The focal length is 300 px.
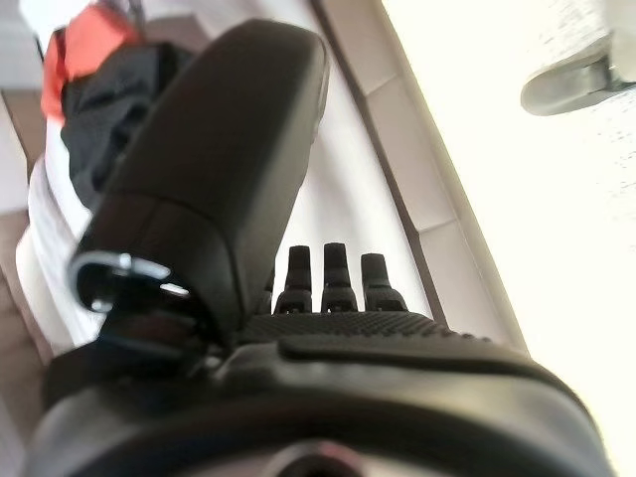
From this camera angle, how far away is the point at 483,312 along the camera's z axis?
1.428ft

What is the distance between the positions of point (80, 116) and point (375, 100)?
397 mm

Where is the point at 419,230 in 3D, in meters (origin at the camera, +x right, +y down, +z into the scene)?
(0.174, -0.008, 0.425)

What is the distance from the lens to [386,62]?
0.426 m

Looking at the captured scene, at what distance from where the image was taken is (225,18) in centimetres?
38.0

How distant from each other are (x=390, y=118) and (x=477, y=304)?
0.945 feet

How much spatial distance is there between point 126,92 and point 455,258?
1.580 ft

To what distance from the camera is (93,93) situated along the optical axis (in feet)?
1.304

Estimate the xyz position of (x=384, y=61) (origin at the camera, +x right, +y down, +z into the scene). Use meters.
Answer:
(0.123, -0.242, 0.426)

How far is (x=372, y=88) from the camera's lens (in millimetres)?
424

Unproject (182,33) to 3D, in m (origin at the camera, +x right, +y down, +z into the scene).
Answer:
(-0.138, -0.250, 0.379)

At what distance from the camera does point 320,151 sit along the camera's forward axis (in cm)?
39.6

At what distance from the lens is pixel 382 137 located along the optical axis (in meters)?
0.423

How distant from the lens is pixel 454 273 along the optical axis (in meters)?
0.431

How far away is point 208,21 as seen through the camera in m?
0.378
